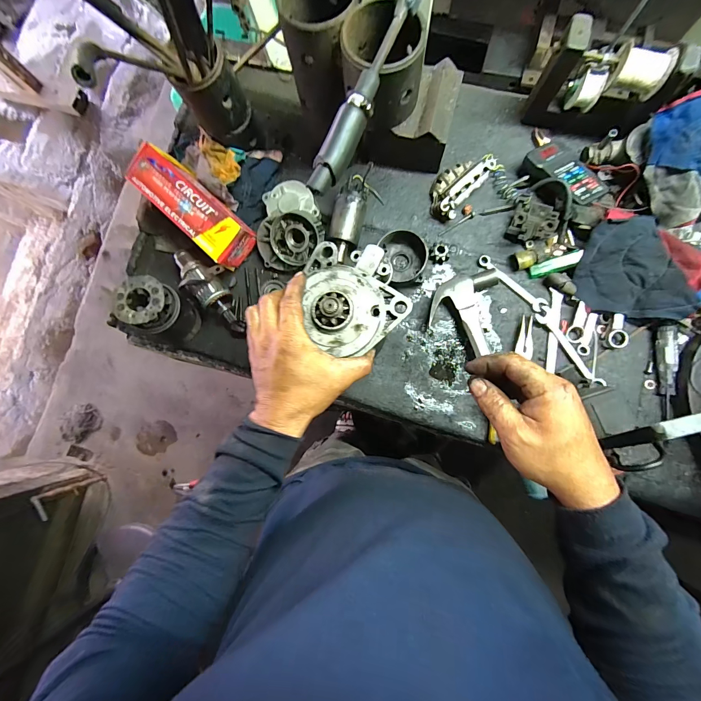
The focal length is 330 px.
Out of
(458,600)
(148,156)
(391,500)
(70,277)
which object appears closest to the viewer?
(458,600)

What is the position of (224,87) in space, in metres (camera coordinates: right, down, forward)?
(-0.166, -0.347, 0.440)

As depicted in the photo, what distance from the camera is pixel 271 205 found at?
53.8cm

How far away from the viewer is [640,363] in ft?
1.647

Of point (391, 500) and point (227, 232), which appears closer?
point (391, 500)

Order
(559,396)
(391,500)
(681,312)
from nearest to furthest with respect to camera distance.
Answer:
(559,396) → (391,500) → (681,312)

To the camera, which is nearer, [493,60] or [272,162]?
[272,162]

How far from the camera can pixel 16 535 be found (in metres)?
1.102

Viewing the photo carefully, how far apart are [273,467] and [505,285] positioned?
442 millimetres

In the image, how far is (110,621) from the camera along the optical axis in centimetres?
26.8

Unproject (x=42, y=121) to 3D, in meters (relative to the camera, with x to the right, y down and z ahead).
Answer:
(-1.728, -1.282, 1.871)

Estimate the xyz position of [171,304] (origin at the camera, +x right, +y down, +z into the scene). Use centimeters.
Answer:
(-26.3, -6.8, 49.1)

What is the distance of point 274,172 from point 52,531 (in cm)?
151.1

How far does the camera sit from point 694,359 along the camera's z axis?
46.6 centimetres

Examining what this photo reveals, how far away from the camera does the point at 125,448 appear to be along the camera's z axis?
138.5 centimetres

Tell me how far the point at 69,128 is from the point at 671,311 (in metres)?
2.785

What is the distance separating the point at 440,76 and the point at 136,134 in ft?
6.764

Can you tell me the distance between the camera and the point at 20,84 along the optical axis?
1818mm

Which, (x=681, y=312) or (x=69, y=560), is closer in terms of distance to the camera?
(x=681, y=312)

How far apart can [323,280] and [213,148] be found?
0.348 m

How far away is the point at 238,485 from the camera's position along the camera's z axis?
31.1cm

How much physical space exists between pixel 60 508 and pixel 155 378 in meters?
0.561

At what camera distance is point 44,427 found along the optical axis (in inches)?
57.60
